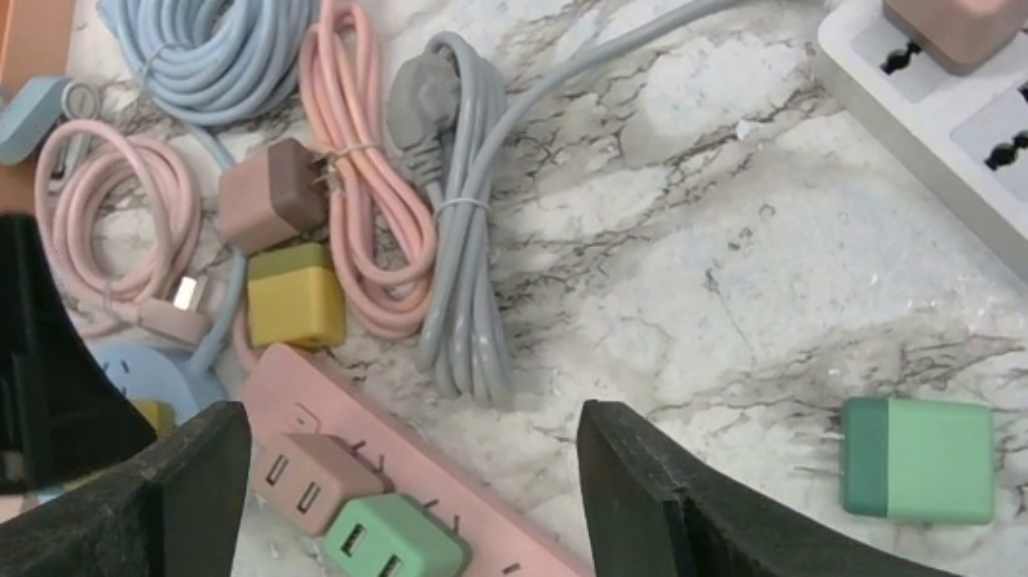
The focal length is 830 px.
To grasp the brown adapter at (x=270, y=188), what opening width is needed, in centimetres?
5.1
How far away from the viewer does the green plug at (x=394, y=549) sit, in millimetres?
292
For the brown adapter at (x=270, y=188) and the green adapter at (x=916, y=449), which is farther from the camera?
brown adapter
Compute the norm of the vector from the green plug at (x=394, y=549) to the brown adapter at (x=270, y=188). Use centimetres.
17.9
